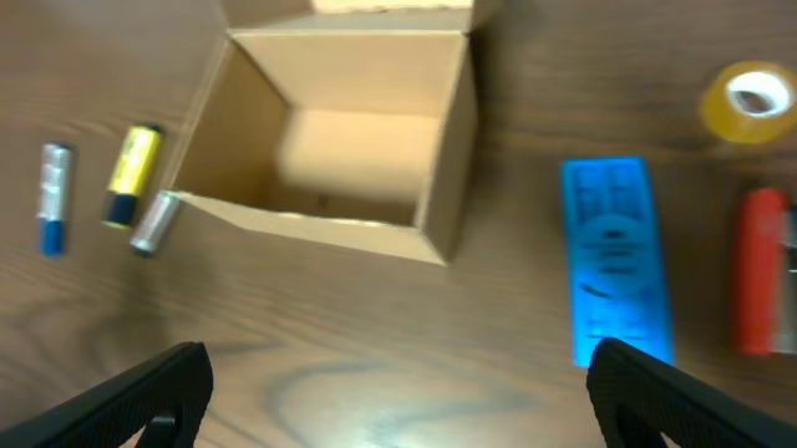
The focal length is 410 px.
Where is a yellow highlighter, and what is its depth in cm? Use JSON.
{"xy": [142, 141], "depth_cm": 43.1}
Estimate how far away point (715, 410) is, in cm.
6.2
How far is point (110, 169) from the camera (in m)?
0.45
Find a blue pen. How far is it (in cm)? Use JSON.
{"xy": [56, 159], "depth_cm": 46.0}
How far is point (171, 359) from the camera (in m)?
0.08
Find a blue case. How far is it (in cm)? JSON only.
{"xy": [618, 281], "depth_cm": 25.7}
